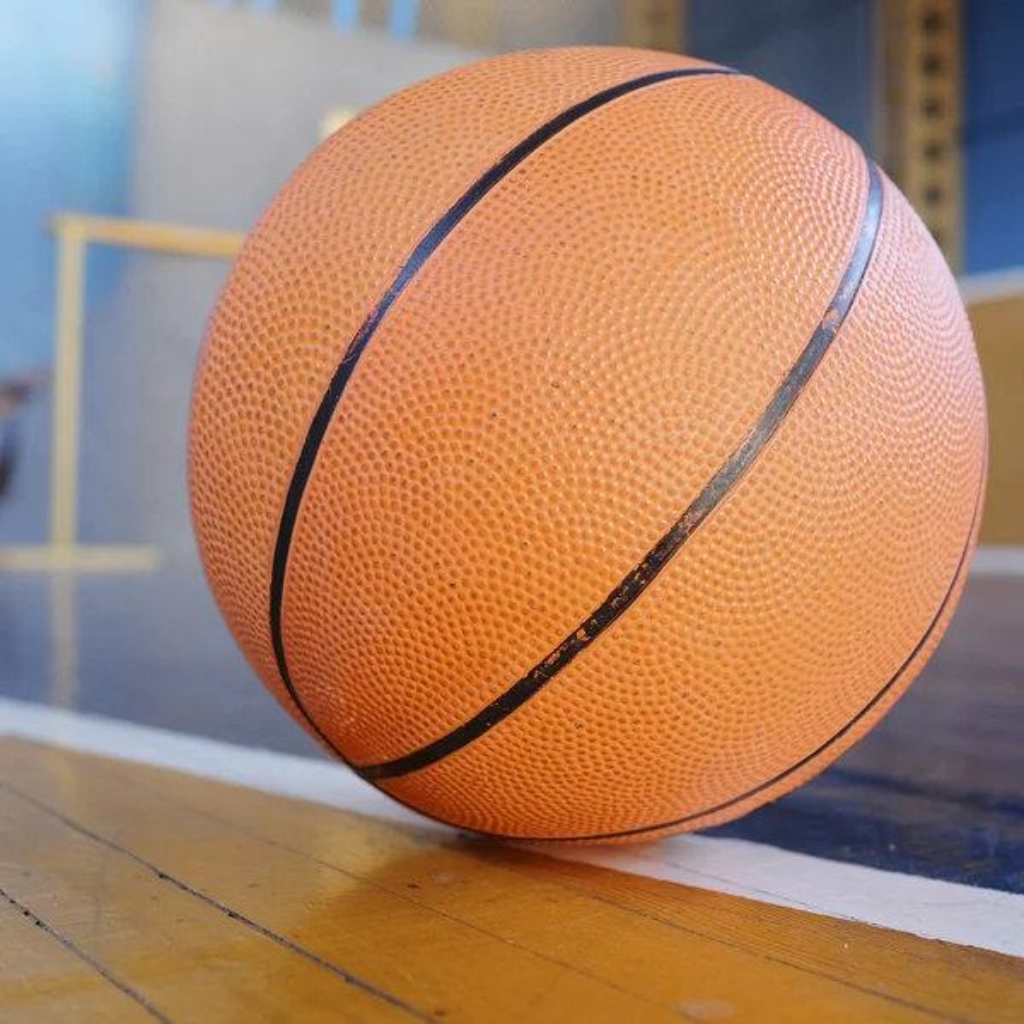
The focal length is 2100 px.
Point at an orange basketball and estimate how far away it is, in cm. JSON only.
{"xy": [587, 446], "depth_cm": 60.5}
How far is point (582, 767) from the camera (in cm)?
63.8
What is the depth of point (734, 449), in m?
0.613
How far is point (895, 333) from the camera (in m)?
0.647
